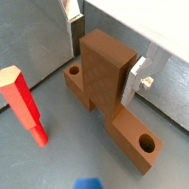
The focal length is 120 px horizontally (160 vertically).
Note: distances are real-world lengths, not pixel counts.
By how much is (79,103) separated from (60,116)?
0.124 feet

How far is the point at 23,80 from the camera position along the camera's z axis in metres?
0.112

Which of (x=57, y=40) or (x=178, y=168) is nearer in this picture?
(x=178, y=168)

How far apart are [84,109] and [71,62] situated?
112mm

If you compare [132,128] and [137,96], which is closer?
[132,128]

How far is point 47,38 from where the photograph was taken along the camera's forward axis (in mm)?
248

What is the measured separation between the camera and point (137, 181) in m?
0.149

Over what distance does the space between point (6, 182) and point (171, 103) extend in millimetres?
255

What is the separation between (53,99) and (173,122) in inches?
8.36

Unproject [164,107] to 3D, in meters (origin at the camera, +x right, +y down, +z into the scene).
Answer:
(0.120, 0.015, 0.191)

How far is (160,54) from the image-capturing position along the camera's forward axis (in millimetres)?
88

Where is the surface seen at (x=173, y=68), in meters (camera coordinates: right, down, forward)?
(0.134, -0.033, 0.190)

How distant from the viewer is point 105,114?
16.0 cm

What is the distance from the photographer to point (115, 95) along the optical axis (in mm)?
126

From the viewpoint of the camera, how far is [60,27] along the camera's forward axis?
26.5cm

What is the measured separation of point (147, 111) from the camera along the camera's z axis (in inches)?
8.09

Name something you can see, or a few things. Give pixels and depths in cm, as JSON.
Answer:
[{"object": "red peg", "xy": [22, 100], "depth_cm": 11.4}]

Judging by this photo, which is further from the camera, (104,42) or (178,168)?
(178,168)
